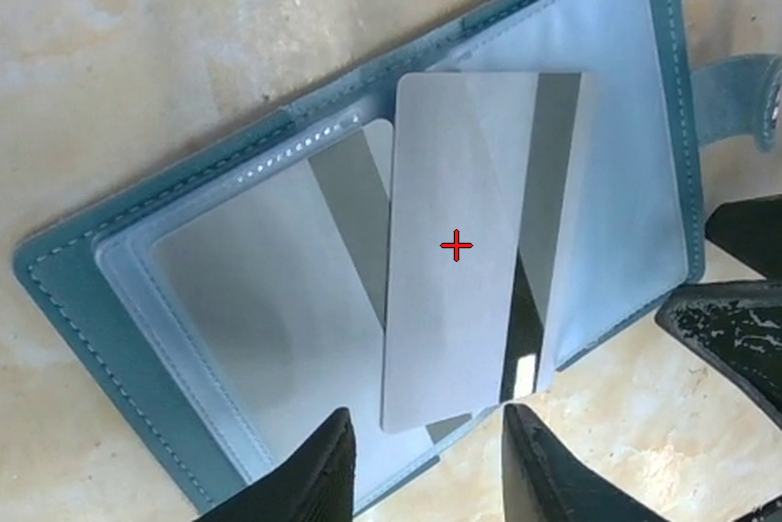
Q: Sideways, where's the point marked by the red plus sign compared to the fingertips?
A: right: 0.5 cm
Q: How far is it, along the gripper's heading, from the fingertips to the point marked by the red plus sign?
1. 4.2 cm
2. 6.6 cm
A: 1
